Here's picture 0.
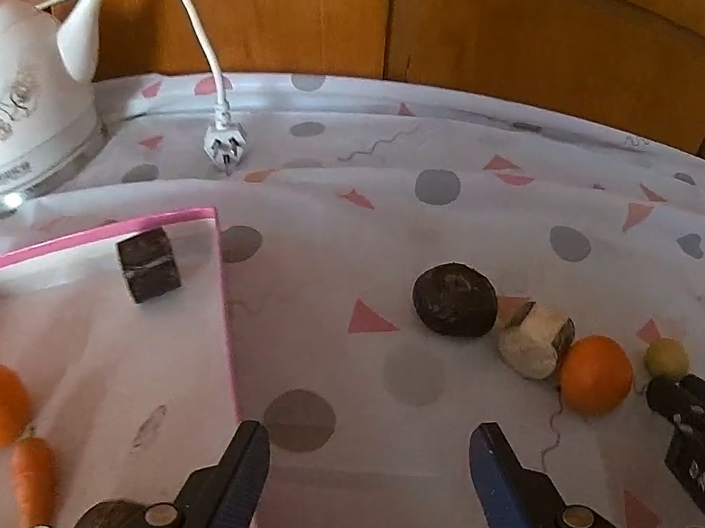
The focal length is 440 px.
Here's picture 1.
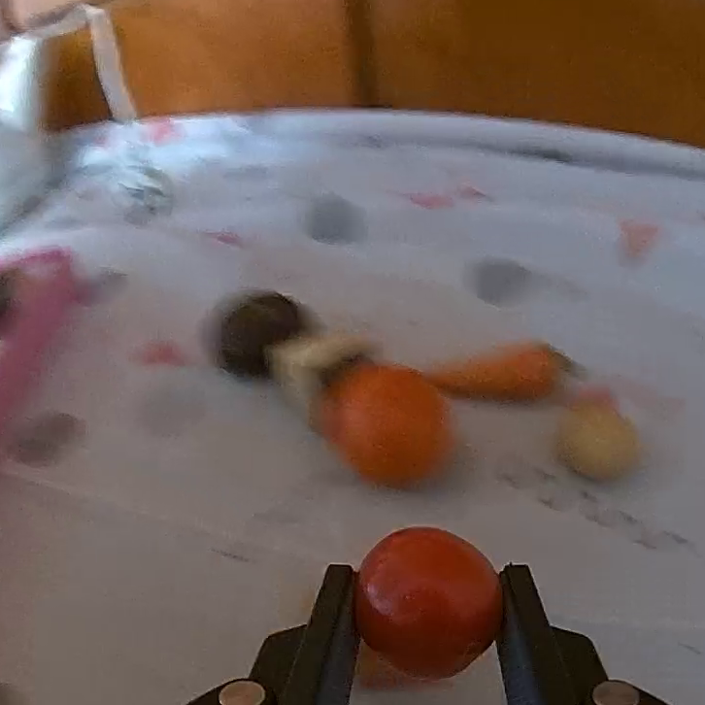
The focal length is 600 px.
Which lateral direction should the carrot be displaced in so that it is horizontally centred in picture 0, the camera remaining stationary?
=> Right.
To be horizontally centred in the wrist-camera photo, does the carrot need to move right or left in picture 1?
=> Left.
